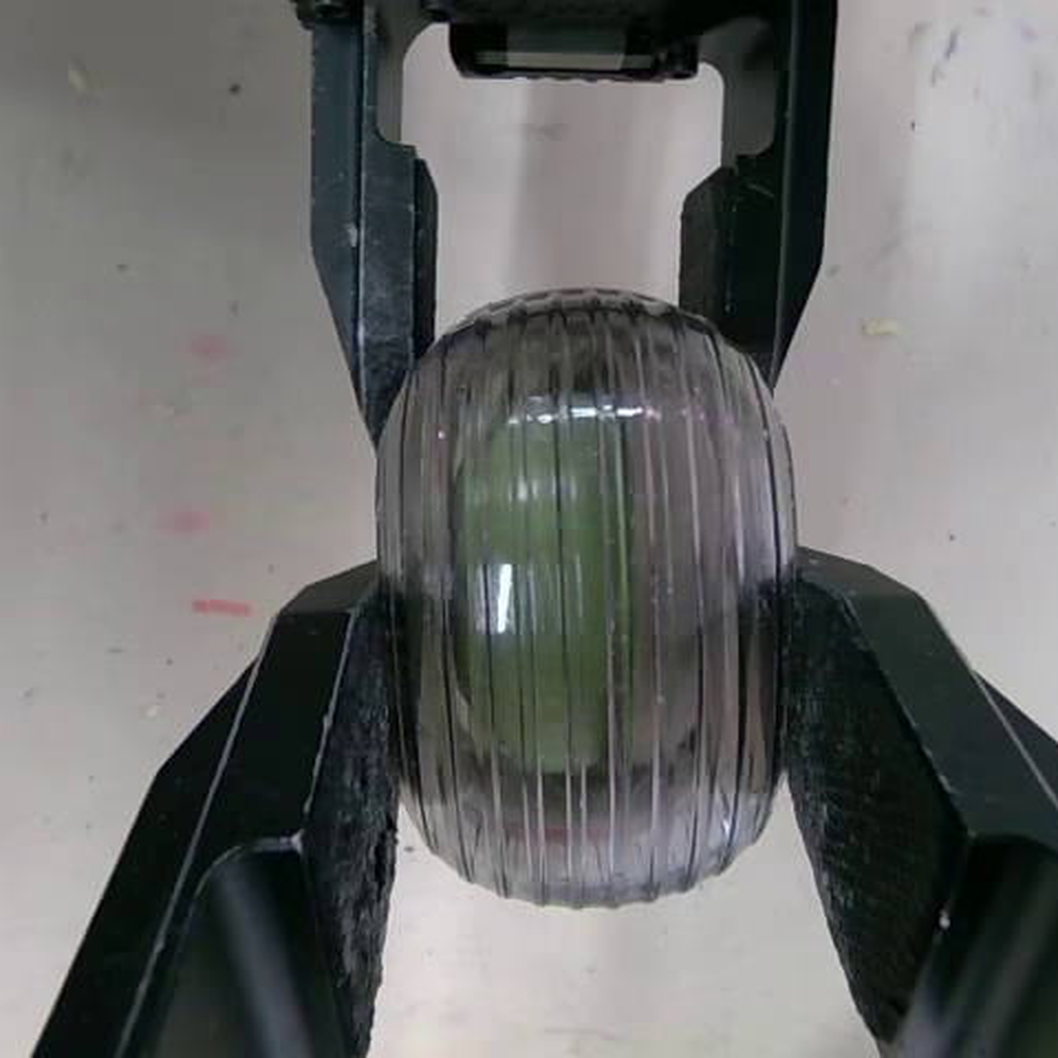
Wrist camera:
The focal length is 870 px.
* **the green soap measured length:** 1.3in.
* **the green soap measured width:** 0.6in.
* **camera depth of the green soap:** 3.2in.
